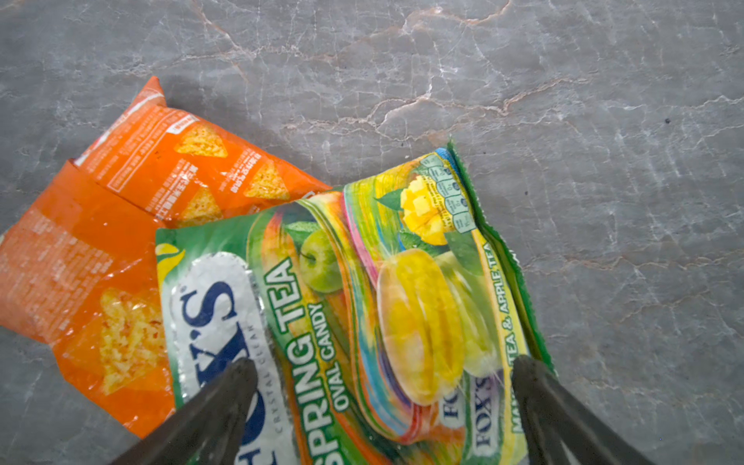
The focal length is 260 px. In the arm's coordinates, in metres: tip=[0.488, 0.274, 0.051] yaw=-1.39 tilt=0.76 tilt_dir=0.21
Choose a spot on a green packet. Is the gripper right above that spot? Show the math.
Green packet: pixel (362, 302)
Going straight down, the gripper lands at: (378, 372)
Offset right in the image: about -0.006 m
Offset up in the image: about 0.023 m
Image right, in the arm's axes = (cos(yaw), sin(yaw)) = (cos(-1.39), sin(-1.39)) = (0.180, -0.984)
Image up, in the arm's axes = (-sin(yaw), cos(yaw)) = (0.984, 0.180)
Move = offset right * image right + offset up * image up = -0.006 * (0.180, -0.984) + 0.023 * (0.984, 0.180) = (0.022, 0.010) m
Goal = tip + move = (0.488, 0.274) + (0.022, 0.010) = (0.510, 0.284) m
Distance to move = sqrt(0.022^2 + 0.010^2) = 0.024 m
Lined up (within 0.02 m)? 0.024 >= 0.02, so no
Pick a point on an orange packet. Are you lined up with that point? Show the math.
Orange packet: pixel (120, 225)
Going straight down, the gripper lands at: (378, 372)
Offset right in the image: about -0.114 m
Offset up in the image: about 0.054 m
Image right, in the arm's axes = (cos(yaw), sin(yaw)) = (cos(-1.39), sin(-1.39)) = (0.180, -0.984)
Image up, in the arm's axes = (-sin(yaw), cos(yaw)) = (0.984, 0.180)
Move = offset right * image right + offset up * image up = -0.114 * (0.180, -0.984) + 0.054 * (0.984, 0.180) = (0.033, 0.122) m
Goal = tip + move = (0.488, 0.274) + (0.033, 0.122) = (0.521, 0.396) m
Distance to move = sqrt(0.033^2 + 0.122^2) = 0.126 m
Lined up (within 0.02 m)? 0.126 >= 0.02, so no
